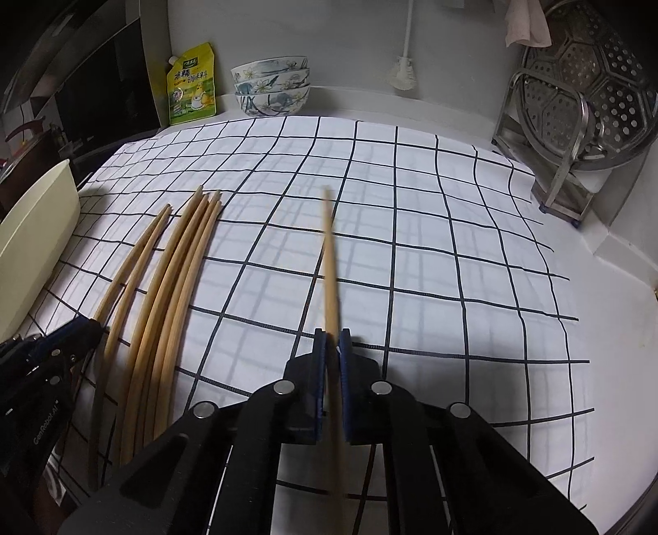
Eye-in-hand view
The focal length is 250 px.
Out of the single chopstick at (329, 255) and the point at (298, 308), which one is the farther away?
single chopstick at (329, 255)
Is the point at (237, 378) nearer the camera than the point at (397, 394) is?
no
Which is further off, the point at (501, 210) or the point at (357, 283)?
point at (501, 210)
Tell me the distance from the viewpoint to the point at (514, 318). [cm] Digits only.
13.4
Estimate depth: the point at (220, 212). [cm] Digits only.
19.2
